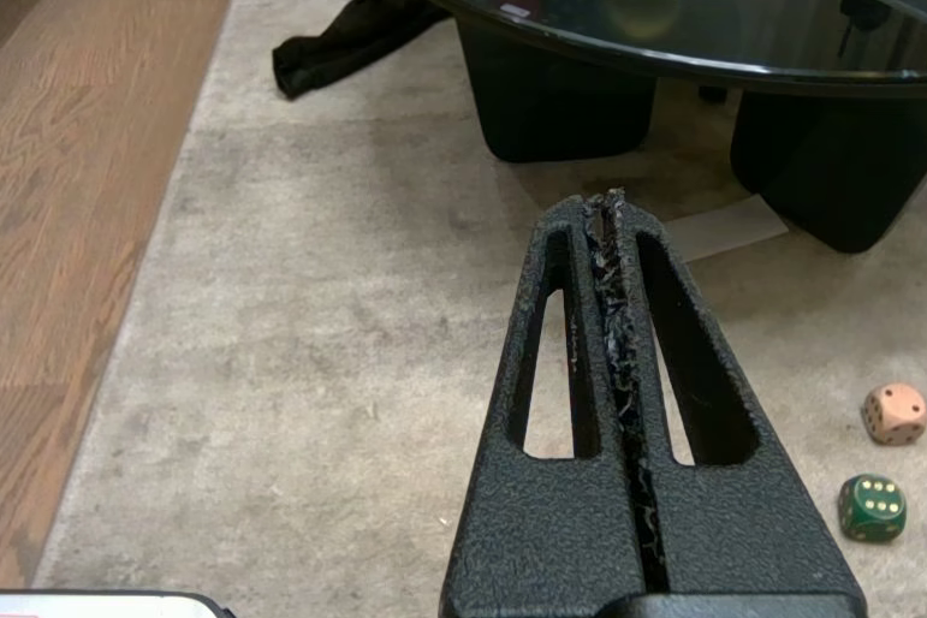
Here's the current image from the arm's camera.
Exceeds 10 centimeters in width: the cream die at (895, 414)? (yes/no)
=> No
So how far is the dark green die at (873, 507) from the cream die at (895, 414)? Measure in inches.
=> About 4.7 inches apart.
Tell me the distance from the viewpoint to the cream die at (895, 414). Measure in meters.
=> Close to 0.798 meters.
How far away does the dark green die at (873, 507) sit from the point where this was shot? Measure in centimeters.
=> It's roughly 71.8 centimeters from the lens.
